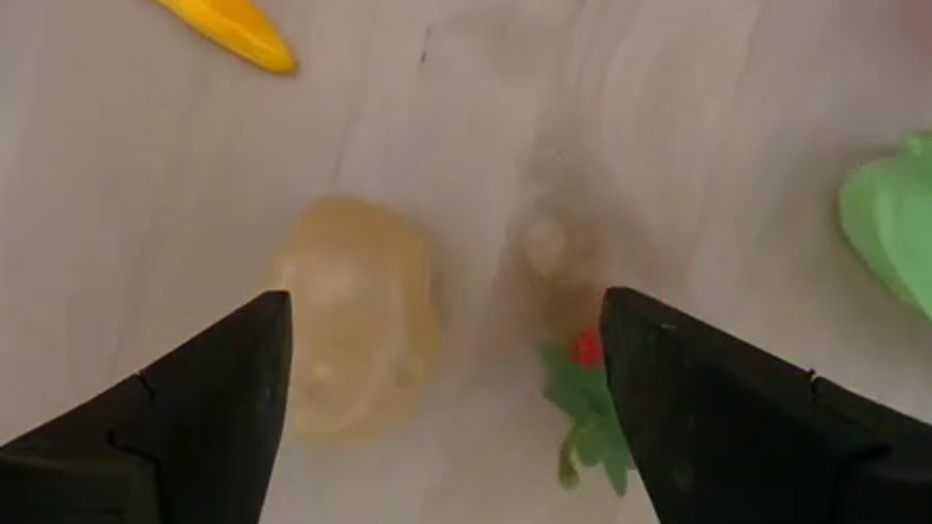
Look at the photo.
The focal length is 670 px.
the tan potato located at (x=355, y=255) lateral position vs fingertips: 1.3 cm to the left.
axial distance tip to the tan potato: 4.3 cm.
